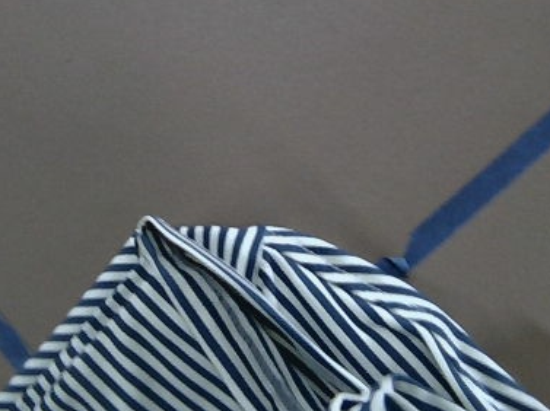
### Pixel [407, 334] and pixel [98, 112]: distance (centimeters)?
13.9 centimeters.

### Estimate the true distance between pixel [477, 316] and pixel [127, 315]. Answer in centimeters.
12.3 centimeters.

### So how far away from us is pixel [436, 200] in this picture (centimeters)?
24.5 centimeters.

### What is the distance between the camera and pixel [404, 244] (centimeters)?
24.5 centimeters.

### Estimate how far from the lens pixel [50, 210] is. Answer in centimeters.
25.4 centimeters.

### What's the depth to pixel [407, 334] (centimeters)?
22.8 centimeters.

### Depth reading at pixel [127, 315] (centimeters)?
24.0 centimeters.

